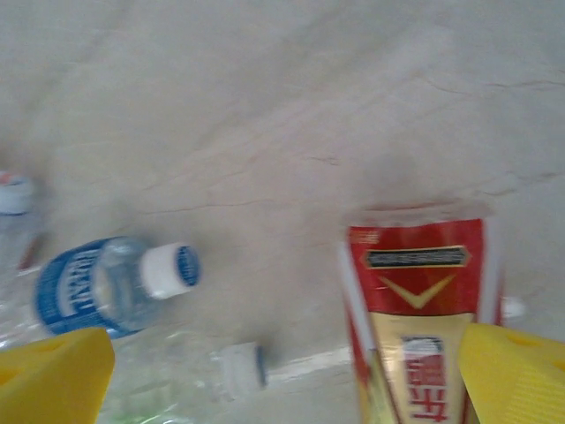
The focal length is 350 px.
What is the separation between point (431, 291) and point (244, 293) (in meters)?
0.13

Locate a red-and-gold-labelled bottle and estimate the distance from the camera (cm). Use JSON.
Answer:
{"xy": [415, 301], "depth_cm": 13.7}

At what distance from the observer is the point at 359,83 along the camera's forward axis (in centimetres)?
19.7

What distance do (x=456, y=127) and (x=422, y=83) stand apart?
0.099ft

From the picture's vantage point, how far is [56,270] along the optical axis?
203 millimetres

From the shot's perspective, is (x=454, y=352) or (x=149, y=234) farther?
(x=149, y=234)

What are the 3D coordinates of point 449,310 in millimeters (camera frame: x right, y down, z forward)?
(66, 38, 133)

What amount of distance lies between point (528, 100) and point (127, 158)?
247mm

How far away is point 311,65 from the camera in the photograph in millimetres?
204

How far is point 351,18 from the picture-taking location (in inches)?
7.65

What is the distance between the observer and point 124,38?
23.7 centimetres

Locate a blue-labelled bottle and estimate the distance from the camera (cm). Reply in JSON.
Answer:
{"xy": [93, 286], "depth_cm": 19.0}

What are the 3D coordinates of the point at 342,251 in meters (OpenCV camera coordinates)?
(0.028, 0.016, 0.150)

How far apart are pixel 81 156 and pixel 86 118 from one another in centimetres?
2.8

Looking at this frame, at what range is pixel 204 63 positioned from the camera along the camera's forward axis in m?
0.22

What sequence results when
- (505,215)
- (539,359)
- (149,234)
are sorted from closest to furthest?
(539,359) < (505,215) < (149,234)

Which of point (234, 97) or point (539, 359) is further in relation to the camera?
point (234, 97)

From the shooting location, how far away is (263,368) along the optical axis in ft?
0.70

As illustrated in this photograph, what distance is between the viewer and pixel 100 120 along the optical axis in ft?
0.82
